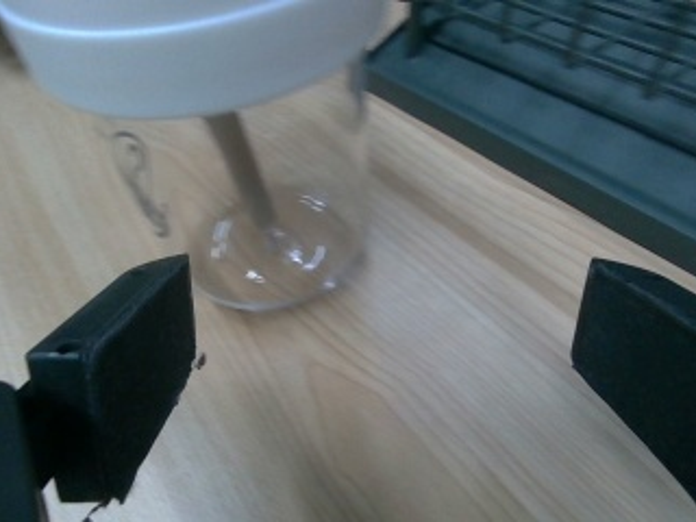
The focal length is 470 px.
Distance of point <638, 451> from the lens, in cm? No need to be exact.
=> approx. 13 centimeters
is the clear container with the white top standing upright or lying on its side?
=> standing upright
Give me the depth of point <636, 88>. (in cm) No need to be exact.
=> approx. 19 centimeters
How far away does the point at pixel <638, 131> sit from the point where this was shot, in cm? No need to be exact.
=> approx. 18 centimeters
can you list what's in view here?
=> a clear container with a white top, a dark rack on a tray-like base, two black gripper fingers and a wooden surface.
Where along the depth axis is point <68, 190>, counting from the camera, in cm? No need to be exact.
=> approx. 21 centimeters
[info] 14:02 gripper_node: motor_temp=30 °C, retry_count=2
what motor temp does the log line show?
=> 30 °c
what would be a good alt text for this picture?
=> a robot gripper's view of a clear, white-topped container beside a dark rack on a light wooden table.
